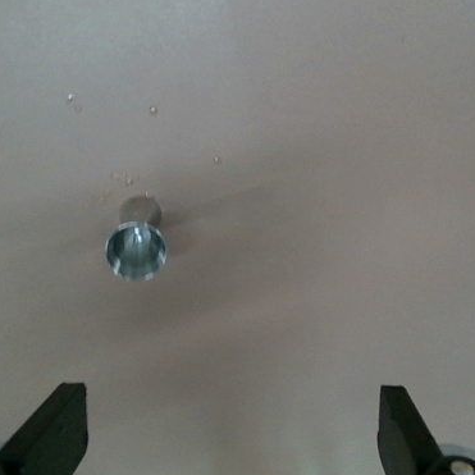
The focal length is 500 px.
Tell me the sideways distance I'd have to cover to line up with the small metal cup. 9.8 cm left.
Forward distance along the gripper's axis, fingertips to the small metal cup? Roughly 24.6 cm.
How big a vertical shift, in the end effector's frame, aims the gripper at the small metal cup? 0.5 cm up.
